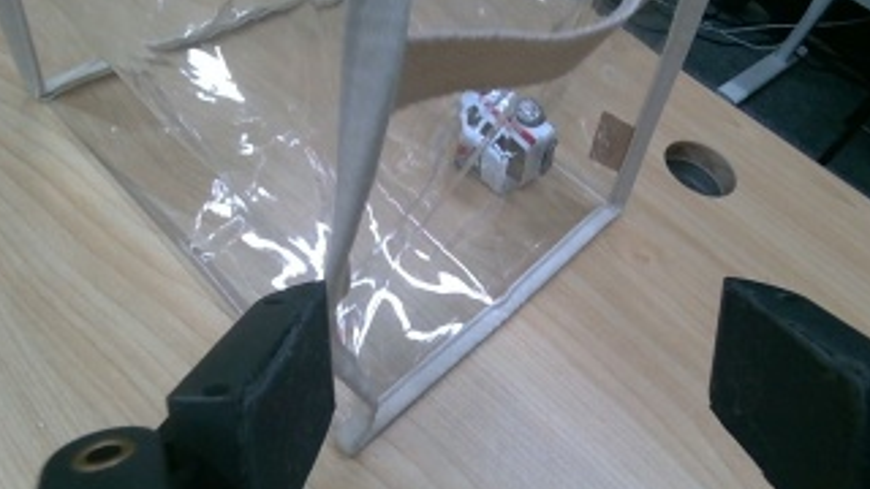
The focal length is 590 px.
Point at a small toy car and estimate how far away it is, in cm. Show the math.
Pixel: (507, 142)
Endpoints: (459, 138), (554, 147)
Size in the image = sqrt((554 - 459)**2 + (147 - 138)**2) = 95 px
Actual size ~ 5.0 cm
Distance = focal length * actual size / size in the image = 590 * 5.0 / 95 = 31.1 cm
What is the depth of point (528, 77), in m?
0.154
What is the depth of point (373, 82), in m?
0.098
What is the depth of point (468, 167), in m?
0.321
